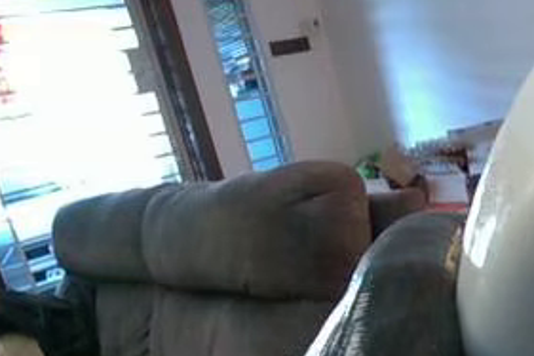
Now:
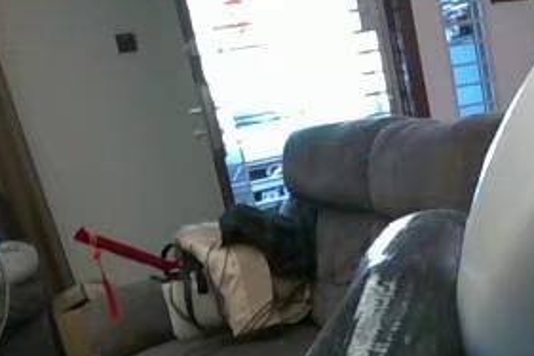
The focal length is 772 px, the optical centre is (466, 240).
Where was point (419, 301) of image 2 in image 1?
on the gripper
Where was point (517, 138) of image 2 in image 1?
moved
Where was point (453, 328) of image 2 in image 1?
on the gripper
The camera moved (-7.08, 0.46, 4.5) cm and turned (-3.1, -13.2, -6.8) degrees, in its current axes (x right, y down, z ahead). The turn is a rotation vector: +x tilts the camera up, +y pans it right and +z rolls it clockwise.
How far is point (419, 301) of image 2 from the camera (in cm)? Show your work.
Same point in image 1: it moves with the camera, so can't triangulate
Depth by eye ≈ 6.9 cm
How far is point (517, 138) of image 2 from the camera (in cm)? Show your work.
Same point in image 1: it moved, so can't triangulate
Depth by eye ≈ 6.6 cm
